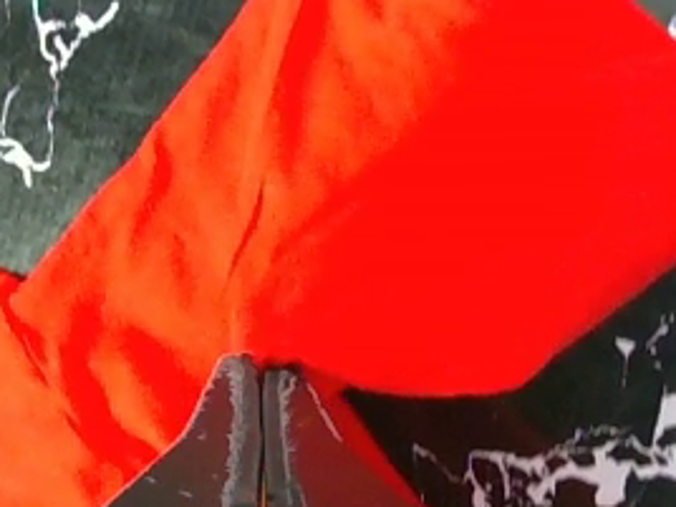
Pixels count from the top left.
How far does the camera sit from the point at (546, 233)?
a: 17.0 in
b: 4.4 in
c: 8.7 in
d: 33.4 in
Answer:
c
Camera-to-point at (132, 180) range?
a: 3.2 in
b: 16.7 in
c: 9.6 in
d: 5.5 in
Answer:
c
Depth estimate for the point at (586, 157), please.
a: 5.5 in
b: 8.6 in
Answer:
b
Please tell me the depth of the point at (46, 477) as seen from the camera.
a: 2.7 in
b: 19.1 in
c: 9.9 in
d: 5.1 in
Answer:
c
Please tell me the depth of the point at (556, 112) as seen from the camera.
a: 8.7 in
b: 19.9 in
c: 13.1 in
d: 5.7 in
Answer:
a
